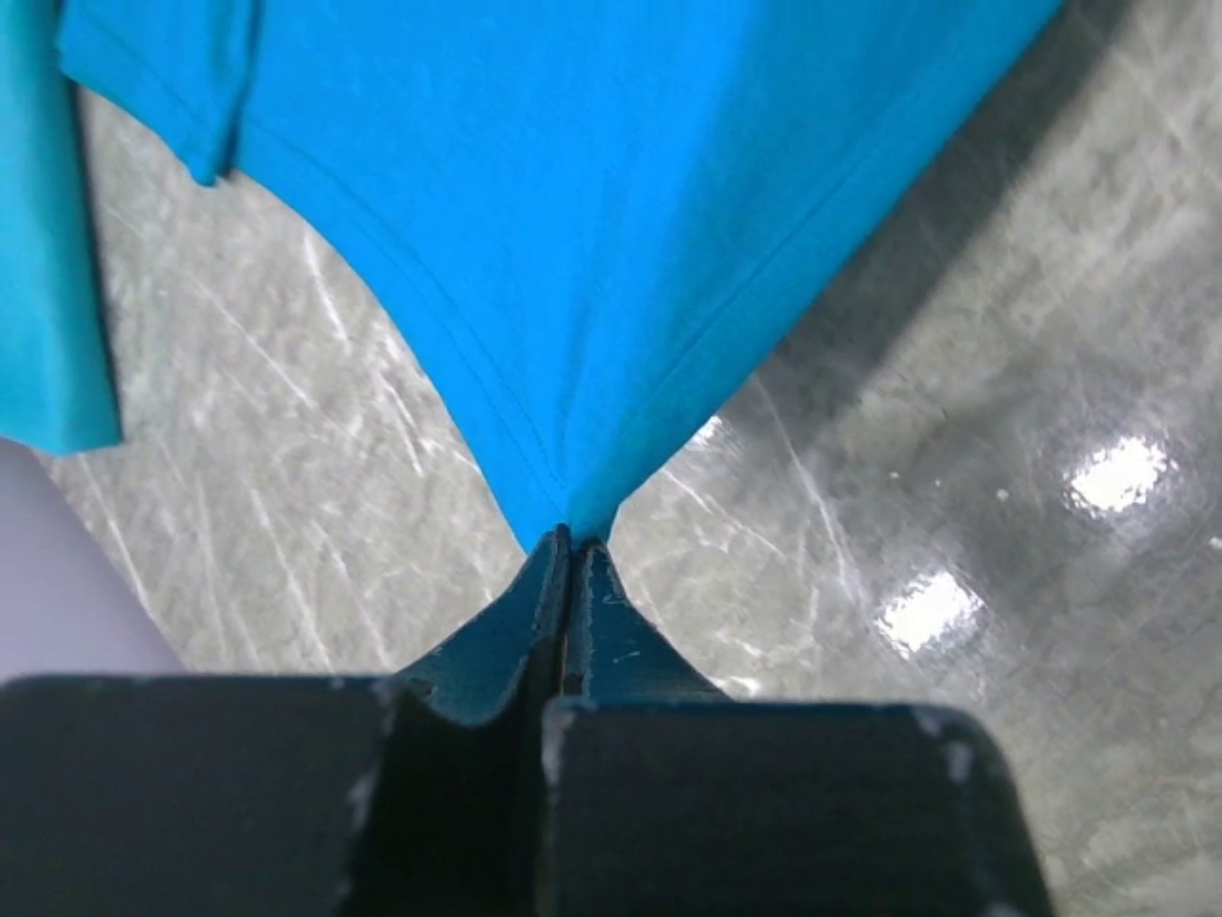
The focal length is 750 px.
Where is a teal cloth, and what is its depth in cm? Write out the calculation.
Position in the image: (58, 396)
Endpoints: (60, 73), (60, 453)
Span in the image = 453 - 73 = 380 px
Physical span ~ 16.9 cm
Distance from the camera = focal length * physical span / span in the image = 750 * 16.9 / 380 = 33.4 cm
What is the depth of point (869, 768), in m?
0.03
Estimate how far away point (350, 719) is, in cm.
3.3
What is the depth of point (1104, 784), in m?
0.19
